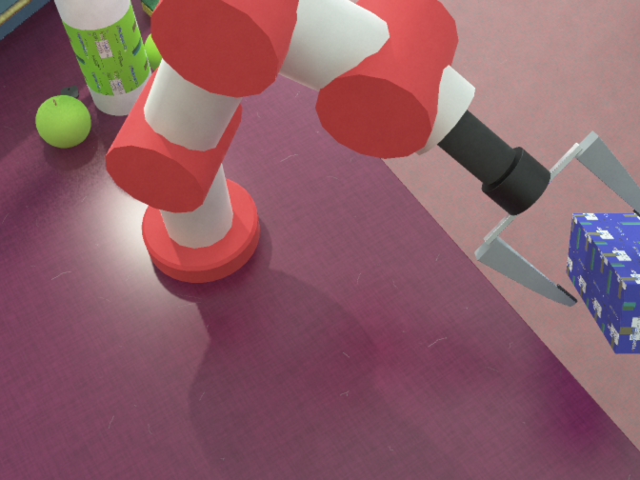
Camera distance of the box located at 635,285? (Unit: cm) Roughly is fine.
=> 73 centimetres
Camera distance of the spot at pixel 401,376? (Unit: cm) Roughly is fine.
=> 91 centimetres
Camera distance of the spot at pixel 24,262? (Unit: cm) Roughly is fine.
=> 101 centimetres
